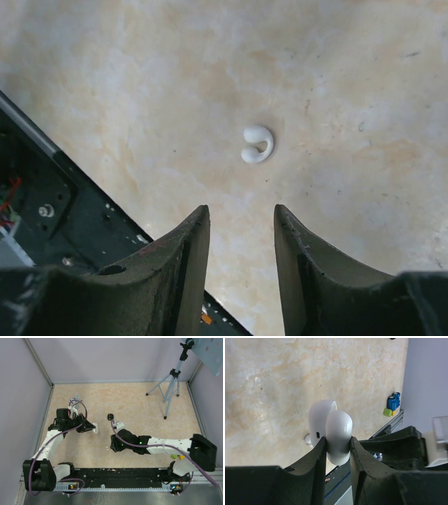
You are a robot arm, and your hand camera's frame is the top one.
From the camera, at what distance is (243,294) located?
9.45 inches

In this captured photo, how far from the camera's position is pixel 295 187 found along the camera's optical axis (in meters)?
0.216

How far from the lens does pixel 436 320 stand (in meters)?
0.030

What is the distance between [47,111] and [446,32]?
0.344 meters

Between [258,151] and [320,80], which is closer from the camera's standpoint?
[320,80]

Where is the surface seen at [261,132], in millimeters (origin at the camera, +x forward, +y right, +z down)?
(219, 28, -26)

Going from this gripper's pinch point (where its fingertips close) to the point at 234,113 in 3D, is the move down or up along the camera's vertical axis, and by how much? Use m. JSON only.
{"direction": "up", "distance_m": 0.063}

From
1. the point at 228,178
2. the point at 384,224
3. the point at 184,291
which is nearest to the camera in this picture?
the point at 184,291

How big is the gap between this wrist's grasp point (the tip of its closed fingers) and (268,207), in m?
0.081

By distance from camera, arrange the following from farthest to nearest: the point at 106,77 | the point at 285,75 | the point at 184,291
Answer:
the point at 106,77 → the point at 285,75 → the point at 184,291

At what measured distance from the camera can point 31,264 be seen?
338 mm

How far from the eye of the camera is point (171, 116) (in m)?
0.256

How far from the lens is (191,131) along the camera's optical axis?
249 mm

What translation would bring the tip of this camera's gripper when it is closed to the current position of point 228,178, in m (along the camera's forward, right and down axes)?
(0.090, -0.006, -0.013)

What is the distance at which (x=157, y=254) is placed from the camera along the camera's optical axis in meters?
0.087

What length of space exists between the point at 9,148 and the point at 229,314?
27.1cm

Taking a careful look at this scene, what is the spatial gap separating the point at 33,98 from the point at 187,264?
31.8 cm

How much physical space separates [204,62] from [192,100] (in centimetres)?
3.1

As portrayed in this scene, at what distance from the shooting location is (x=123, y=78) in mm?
275

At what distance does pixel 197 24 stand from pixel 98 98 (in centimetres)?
11.6

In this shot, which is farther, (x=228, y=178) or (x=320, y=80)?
(x=228, y=178)

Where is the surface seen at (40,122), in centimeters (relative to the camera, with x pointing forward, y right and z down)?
(32.4, -18.7, -4.7)

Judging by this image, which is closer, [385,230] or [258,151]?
[385,230]

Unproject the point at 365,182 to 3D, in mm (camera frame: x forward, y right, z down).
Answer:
(195, 95, 10)

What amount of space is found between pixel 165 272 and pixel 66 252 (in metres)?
0.285

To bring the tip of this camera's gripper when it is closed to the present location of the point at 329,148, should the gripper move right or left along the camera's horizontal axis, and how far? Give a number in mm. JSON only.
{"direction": "right", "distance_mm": 64}

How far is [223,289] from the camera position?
9.74 inches
